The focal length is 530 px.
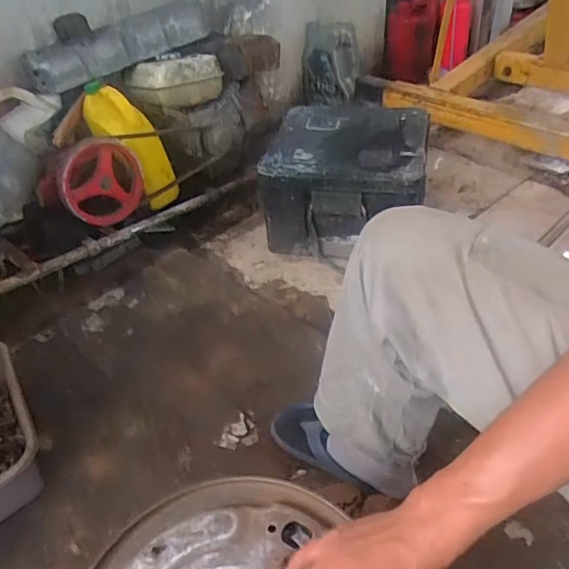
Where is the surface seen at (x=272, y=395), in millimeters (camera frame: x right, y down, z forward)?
(-23, 211, 1011)

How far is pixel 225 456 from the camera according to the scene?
0.905m

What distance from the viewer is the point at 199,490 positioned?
1.861 ft

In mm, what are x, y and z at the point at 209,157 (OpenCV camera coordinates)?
(-194, -325, 1367)

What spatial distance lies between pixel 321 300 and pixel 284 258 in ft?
0.626

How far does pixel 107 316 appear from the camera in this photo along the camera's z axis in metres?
1.189

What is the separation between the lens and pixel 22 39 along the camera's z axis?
1.170 meters

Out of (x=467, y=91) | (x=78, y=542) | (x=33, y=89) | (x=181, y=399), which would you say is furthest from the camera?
(x=467, y=91)

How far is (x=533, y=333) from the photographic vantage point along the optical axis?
440 mm

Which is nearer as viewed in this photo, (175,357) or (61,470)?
(61,470)

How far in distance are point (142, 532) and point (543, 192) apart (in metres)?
1.310

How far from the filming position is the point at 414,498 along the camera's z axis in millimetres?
412

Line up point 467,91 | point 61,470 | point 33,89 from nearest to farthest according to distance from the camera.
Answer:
point 61,470 < point 33,89 < point 467,91

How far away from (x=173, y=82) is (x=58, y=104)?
275 mm

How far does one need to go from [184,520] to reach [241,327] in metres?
0.624

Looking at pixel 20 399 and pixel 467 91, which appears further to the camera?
pixel 467 91

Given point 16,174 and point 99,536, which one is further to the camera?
point 16,174

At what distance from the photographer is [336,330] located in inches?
26.84

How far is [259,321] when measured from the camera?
1.153 m

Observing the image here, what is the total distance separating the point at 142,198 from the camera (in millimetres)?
1266

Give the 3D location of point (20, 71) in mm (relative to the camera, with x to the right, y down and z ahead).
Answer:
(-584, -471, 1179)

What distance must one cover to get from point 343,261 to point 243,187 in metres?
0.392

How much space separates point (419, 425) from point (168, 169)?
35.90 inches
